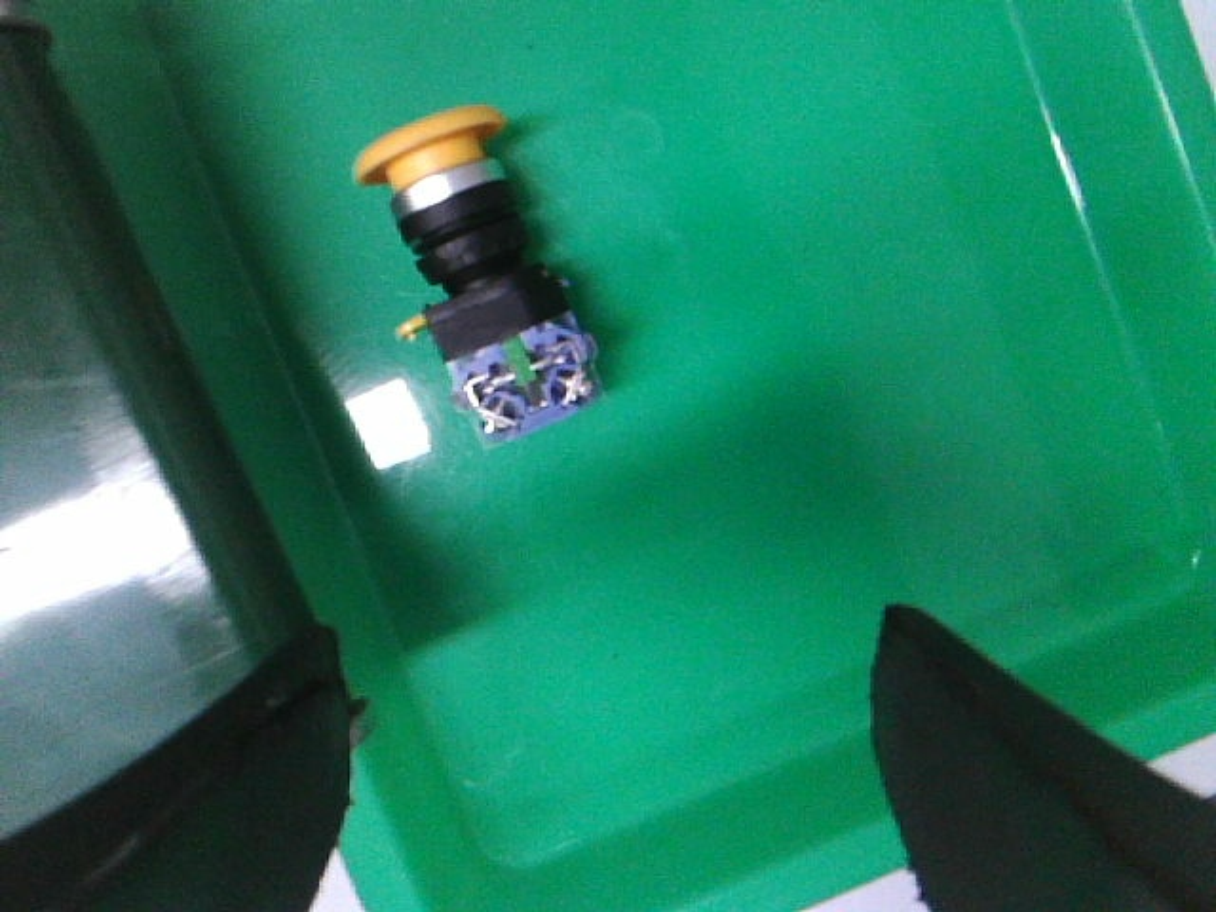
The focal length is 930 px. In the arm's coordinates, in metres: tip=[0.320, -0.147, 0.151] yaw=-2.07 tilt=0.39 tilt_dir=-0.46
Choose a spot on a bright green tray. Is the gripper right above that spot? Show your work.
Bright green tray: pixel (888, 255)
Spot straight below the gripper: (625, 567)
Error right in the picture: about 0.076 m
Error up in the picture: about 0.084 m
Picture right, in the arm's axes = (cos(yaw), sin(yaw)) = (cos(-2.07), sin(-2.07)) = (-0.479, -0.878)
Picture up, in the arm's axes = (-sin(yaw), cos(yaw)) = (0.878, -0.479)
Move = error right * picture right + error up * picture up = 0.076 * (-0.479, -0.878) + 0.084 * (0.878, -0.479) = (0.037, -0.107) m
Target = tip + move = (0.320, -0.147) + (0.037, -0.107) = (0.357, -0.254) m
Length of the move = sqrt(0.037^2 + (-0.107)^2) = 0.113 m
Lined up (within 0.02 m)? 0.113 >= 0.02, so no
